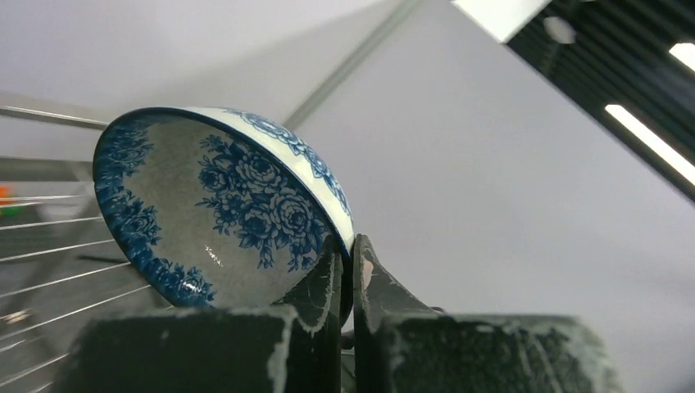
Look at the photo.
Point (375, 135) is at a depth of 923 millimeters.
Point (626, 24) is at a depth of 2146 millimeters.
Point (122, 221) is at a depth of 166 millimeters.
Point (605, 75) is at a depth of 2541 millimeters.
